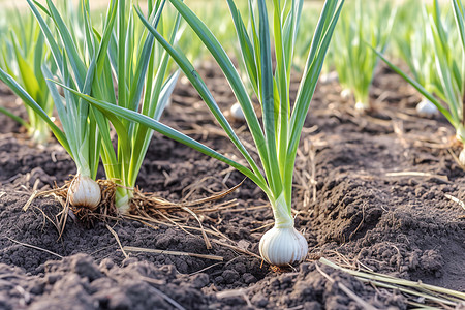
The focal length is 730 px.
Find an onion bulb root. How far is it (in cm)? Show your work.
Pixel: (84, 192)
Edges: (73, 179), (96, 207)
Size in pixels = sqrt((96 - 73)^2 + (207 - 179)^2) = 36 px
Real size ≈ 4.5 cm
Distance = focal length * real size / size in pixels = 730 * 4.5 / 36 = 91.2 cm
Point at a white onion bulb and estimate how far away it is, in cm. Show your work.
Pixel: (282, 238)
Edges: (280, 195), (284, 265)
Size in pixels = sqrt((284 - 280)^2 + (265 - 195)^2) = 70 px
Real size ≈ 8.0 cm
Distance = focal length * real size / size in pixels = 730 * 8.0 / 70 = 83.4 cm
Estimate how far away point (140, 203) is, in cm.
97.3
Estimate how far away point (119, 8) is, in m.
0.898
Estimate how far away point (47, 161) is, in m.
1.182
